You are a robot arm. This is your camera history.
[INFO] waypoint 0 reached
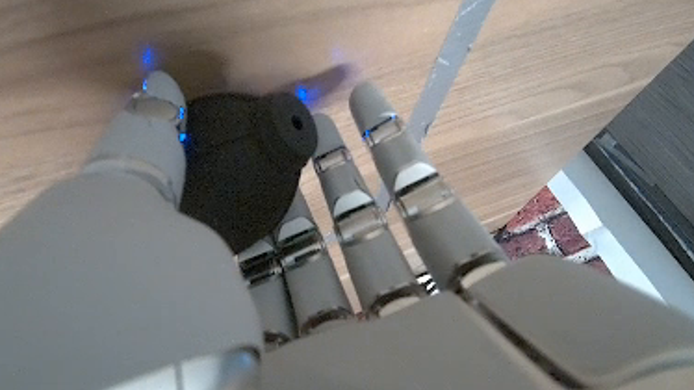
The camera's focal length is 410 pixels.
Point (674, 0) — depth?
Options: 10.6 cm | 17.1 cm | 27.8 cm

27.8 cm

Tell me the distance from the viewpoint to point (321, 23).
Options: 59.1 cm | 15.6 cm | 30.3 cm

15.6 cm

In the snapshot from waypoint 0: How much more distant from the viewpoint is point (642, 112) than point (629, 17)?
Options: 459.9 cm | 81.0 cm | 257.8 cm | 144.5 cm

144.5 cm

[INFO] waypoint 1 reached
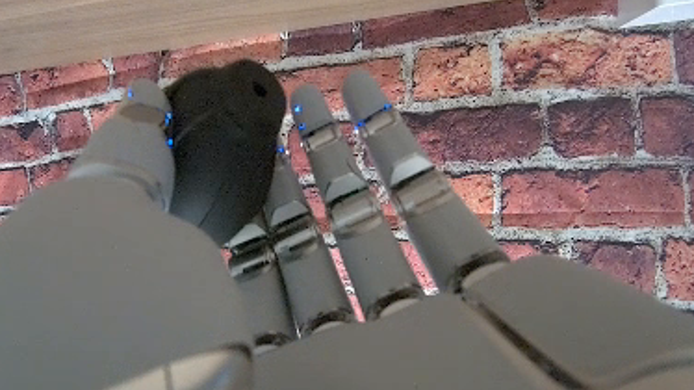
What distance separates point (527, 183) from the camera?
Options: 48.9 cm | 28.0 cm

48.9 cm

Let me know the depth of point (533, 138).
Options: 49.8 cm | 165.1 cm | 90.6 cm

49.8 cm

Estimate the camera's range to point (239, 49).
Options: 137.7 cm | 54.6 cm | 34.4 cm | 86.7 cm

54.6 cm

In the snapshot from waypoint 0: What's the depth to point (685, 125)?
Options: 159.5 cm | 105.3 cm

159.5 cm

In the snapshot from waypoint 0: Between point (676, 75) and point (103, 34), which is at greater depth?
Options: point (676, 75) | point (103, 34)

point (676, 75)

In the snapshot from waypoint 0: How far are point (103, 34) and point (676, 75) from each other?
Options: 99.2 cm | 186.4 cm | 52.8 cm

186.4 cm

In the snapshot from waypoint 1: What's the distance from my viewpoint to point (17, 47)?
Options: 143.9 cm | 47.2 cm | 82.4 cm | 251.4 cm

47.2 cm

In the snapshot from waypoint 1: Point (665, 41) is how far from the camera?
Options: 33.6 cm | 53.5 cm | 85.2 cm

53.5 cm

